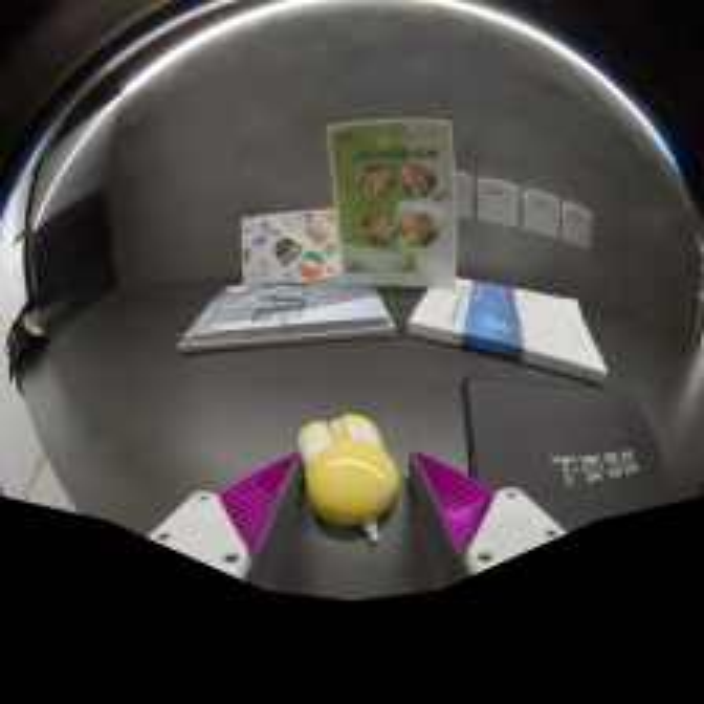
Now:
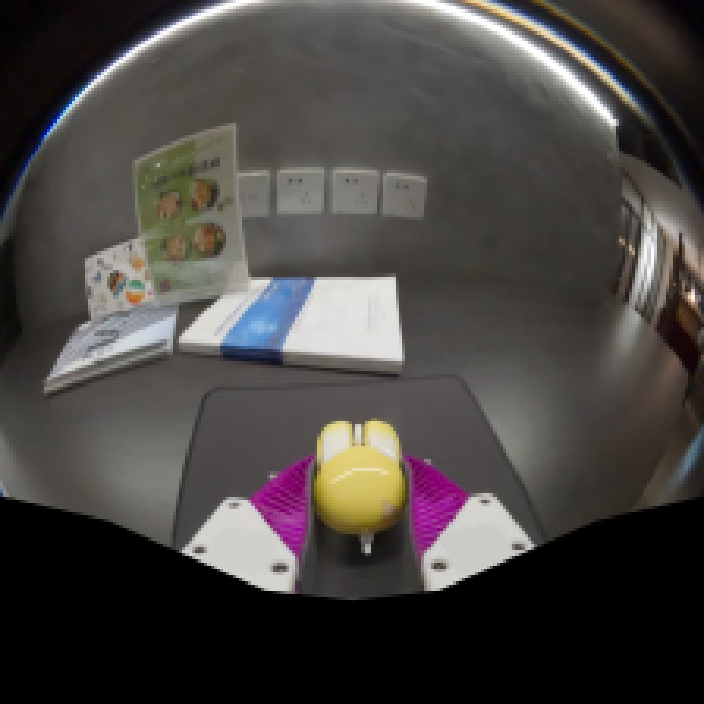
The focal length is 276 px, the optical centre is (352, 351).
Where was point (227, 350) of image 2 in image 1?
[469, 340]
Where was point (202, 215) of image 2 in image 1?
[416, 202]
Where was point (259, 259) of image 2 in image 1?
[455, 259]
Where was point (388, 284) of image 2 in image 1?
[572, 305]
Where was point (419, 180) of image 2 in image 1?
[586, 214]
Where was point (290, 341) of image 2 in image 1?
[528, 341]
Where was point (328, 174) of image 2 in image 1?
[522, 192]
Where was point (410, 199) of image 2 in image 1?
[581, 230]
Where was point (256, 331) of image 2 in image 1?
[492, 327]
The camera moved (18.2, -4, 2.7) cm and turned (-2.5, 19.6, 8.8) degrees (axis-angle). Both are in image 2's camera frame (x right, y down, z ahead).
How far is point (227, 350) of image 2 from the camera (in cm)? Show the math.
In image 1: (469, 340)
Lens distortion: too large to triangulate
Depth by eye: about 32.4 cm
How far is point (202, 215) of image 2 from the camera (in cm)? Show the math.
In image 1: (416, 202)
Lens distortion: too large to triangulate
Depth by eye: about 37.4 cm
